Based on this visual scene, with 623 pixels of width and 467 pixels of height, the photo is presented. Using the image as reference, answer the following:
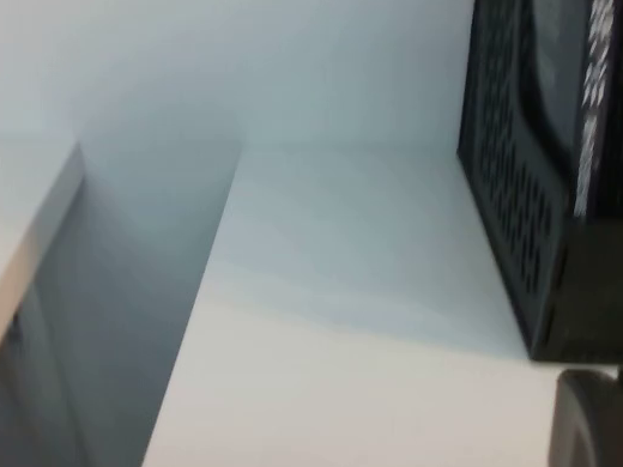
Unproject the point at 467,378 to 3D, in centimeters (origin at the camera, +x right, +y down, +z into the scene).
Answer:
(8.2, 7.7, 37.9)

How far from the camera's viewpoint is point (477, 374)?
1.256 feet

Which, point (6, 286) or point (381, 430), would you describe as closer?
point (381, 430)

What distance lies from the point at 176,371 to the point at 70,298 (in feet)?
1.20

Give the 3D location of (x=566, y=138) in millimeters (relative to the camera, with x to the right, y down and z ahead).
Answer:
(130, -49, 369)

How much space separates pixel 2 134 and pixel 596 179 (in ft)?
1.58

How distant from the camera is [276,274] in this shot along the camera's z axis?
45.9 centimetres

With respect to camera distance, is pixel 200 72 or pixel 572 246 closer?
pixel 572 246

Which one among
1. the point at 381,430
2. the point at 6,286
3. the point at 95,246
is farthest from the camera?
the point at 95,246

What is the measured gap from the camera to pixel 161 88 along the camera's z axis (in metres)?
0.59

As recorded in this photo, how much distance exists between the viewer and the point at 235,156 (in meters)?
0.62

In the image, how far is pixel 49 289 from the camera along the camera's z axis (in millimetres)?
703

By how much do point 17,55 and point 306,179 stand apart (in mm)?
249

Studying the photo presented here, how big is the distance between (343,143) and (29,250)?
0.26 m

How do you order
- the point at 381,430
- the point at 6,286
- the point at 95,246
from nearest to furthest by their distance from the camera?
the point at 381,430 < the point at 6,286 < the point at 95,246

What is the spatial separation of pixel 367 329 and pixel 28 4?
369mm

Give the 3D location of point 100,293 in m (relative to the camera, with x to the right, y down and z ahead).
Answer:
(-0.204, 0.058, 0.704)

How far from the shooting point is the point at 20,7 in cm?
56.2

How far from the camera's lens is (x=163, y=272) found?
0.69 metres

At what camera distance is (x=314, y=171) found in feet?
1.90

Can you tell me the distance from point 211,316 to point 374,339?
9.5 cm

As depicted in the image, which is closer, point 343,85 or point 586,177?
point 586,177

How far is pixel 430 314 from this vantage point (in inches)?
16.76
